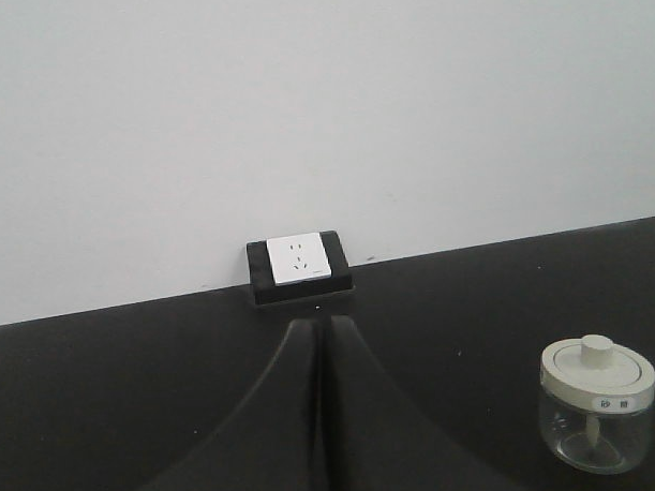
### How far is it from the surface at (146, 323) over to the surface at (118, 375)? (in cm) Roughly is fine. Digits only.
13

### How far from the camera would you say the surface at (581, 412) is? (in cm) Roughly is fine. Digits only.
40

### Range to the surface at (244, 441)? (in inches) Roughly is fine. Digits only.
3

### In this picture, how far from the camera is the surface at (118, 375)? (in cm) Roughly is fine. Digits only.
62

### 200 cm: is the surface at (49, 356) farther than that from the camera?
Nope

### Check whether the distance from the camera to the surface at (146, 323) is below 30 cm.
Nope

